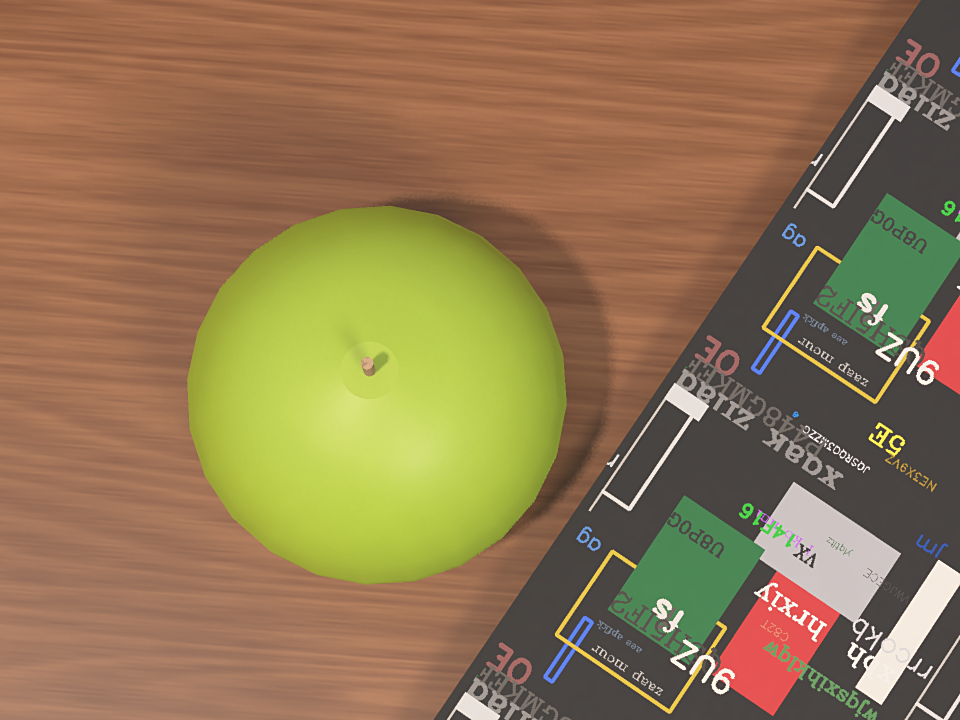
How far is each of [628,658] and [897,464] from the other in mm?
76

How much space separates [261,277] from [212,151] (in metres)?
0.078

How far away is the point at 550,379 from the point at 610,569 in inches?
2.35

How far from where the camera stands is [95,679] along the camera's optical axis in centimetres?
56.1

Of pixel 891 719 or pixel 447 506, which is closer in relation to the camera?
pixel 447 506

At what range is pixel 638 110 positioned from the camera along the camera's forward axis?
1.902ft

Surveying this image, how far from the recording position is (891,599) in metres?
0.552

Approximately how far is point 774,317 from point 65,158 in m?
0.172

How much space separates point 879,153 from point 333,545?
0.163m

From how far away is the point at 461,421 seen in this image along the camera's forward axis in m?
0.497

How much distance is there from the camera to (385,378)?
1.620 ft

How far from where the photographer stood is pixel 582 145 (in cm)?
57.9

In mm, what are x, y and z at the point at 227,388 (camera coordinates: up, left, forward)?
(-6, 52, 505)

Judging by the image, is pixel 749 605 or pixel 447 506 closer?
pixel 447 506

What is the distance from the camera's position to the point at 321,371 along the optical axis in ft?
1.624

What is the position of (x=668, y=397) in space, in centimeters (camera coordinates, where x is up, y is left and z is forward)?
(-0.9, -4.3, 55.9)

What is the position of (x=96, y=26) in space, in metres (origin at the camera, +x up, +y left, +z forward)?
(0.080, 0.092, 0.583)

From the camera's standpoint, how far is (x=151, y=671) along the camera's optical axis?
561 millimetres

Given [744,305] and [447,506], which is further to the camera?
[744,305]

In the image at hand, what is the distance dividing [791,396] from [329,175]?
0.121 metres

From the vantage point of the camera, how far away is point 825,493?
1.823ft
